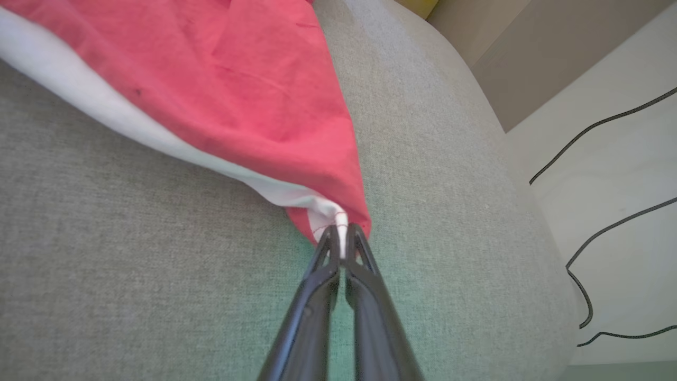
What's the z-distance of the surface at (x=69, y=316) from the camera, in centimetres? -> The surface at (x=69, y=316) has a depth from the camera of 8.5 cm.
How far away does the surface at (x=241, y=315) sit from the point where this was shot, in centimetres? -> The distance from the camera to the surface at (x=241, y=315) is 11.1 cm.
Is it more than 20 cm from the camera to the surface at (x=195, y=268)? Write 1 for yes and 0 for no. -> 0
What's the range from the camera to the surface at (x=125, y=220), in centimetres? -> Relative to the camera, the surface at (x=125, y=220) sits at a depth of 10.2 cm.
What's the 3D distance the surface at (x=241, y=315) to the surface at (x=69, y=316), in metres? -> The 3D distance between the surface at (x=241, y=315) and the surface at (x=69, y=316) comes to 0.058 m.
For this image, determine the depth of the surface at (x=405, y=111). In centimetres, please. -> The surface at (x=405, y=111) appears at a camera distance of 22.6 cm.
